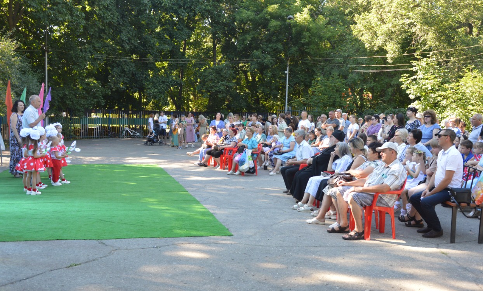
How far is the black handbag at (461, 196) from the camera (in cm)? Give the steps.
Endpoints: (449, 192), (471, 192)
True size ~ 28.7 cm
Size in the image = 471 - 449 = 22 px
Focal length ~ 440 px
Distance = focal length * true size / size in the image = 440 * 28.7 / 22 = 574.0 cm
